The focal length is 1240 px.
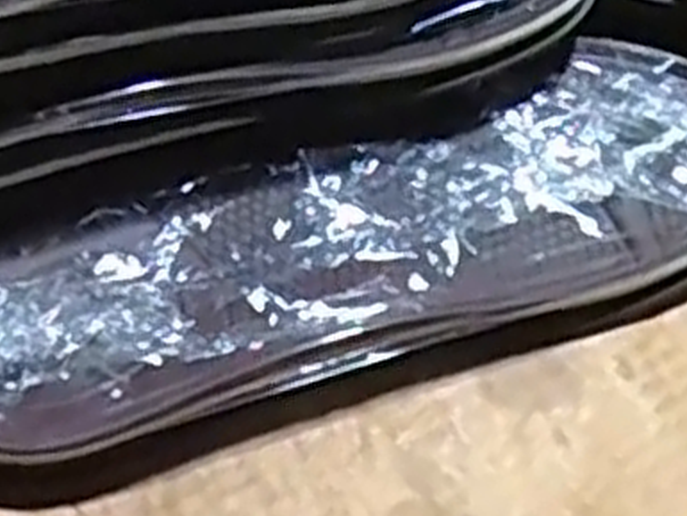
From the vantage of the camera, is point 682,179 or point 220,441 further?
point 682,179

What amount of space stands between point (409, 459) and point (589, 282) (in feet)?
0.250

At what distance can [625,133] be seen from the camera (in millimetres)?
399

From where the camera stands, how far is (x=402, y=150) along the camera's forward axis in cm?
38.6

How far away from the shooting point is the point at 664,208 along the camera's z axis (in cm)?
38.7

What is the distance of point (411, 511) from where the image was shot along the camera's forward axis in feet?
1.141

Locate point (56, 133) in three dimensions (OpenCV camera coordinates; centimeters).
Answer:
(-7.9, -3.4, 33.6)

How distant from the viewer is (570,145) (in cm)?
39.7

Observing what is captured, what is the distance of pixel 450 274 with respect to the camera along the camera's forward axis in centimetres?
36.8

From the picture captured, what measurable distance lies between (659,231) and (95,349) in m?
0.173

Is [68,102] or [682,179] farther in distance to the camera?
[682,179]

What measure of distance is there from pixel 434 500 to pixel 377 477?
1.7cm

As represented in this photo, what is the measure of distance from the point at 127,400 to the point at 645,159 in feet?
0.588

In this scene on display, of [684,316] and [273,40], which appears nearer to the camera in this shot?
[273,40]

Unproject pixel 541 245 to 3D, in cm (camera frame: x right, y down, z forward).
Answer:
(5.9, -0.4, 37.7)

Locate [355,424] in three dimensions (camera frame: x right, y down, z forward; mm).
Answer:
(3, 47, 359)

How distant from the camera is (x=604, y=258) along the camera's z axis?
0.377 meters

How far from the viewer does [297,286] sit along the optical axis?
14.03 inches

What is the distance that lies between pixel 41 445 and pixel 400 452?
100 mm

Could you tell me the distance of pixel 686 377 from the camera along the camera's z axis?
37.8 cm

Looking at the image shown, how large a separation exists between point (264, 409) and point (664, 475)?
0.115 metres
